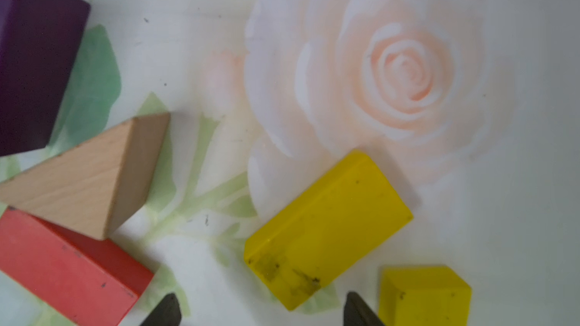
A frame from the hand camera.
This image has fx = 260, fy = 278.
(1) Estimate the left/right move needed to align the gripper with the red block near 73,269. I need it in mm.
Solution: Left 77 mm.
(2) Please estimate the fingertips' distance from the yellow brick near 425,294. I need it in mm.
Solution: Around 66 mm.
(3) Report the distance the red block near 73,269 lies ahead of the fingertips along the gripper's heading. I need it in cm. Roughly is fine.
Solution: Around 1 cm.
